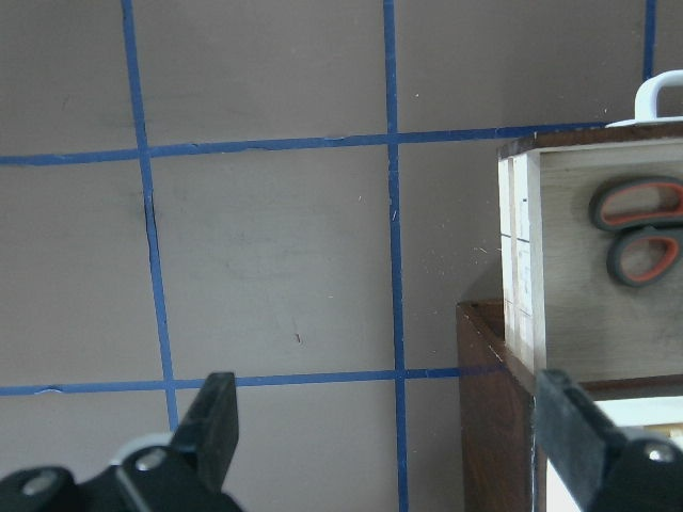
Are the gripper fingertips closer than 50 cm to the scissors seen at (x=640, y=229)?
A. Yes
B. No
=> A
